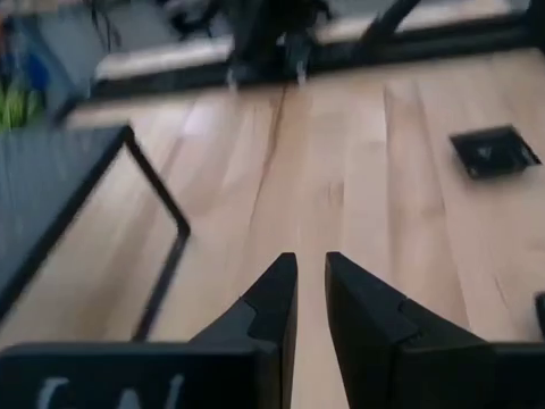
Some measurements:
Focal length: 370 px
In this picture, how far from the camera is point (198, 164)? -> 46.3 centimetres
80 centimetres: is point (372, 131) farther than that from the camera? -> no
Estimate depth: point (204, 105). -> 56.3 centimetres
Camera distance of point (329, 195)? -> 37.3 centimetres
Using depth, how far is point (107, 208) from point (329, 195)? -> 26.6 centimetres
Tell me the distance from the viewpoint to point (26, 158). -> 28.5 centimetres
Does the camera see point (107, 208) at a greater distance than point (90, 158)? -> yes
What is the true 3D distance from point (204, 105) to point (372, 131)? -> 26.6 centimetres
